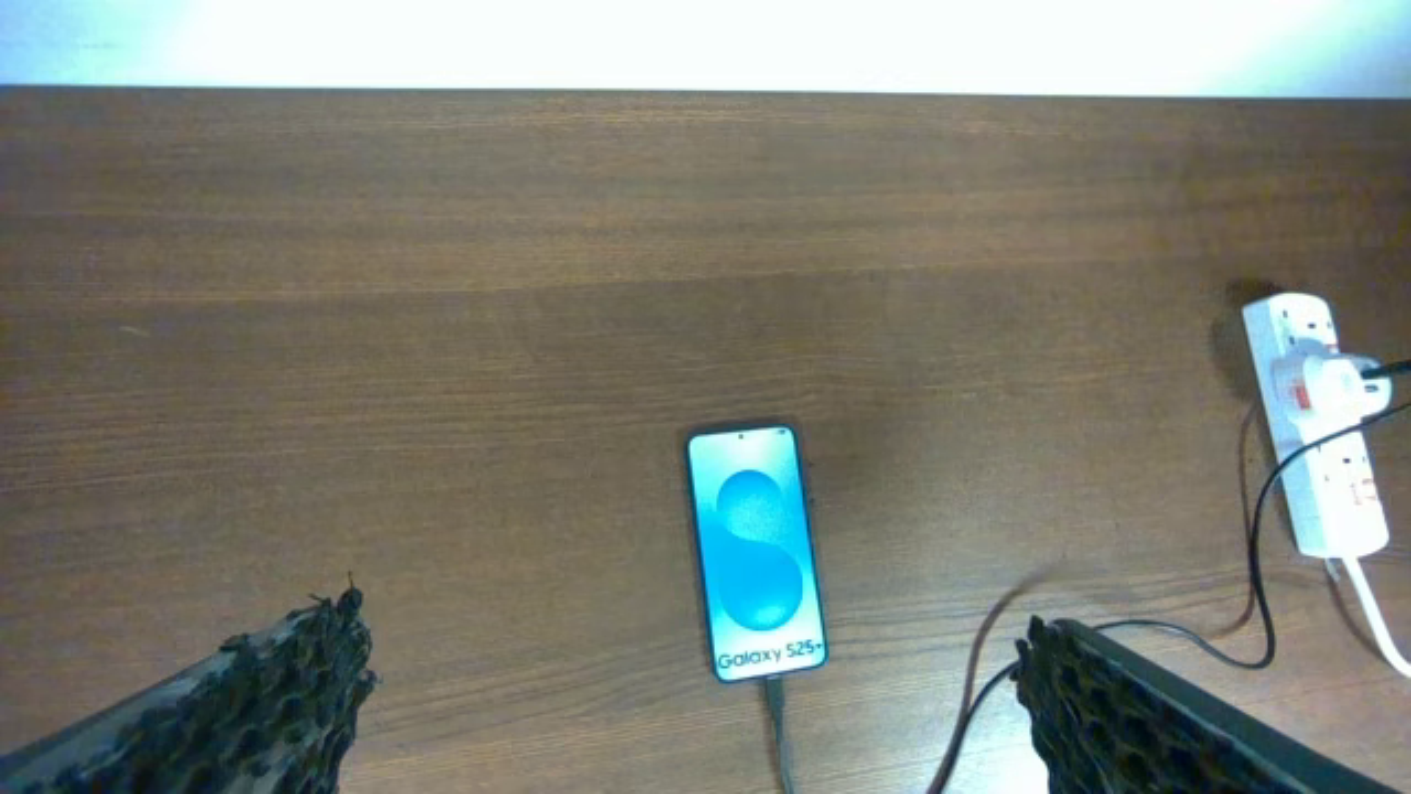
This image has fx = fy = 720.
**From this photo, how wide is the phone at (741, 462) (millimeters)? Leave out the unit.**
75

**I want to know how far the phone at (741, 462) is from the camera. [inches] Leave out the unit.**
18.8

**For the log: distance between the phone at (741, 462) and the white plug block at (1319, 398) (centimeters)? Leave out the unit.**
43.1

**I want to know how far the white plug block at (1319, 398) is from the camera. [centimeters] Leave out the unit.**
52.0

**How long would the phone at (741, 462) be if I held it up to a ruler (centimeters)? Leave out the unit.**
15.8

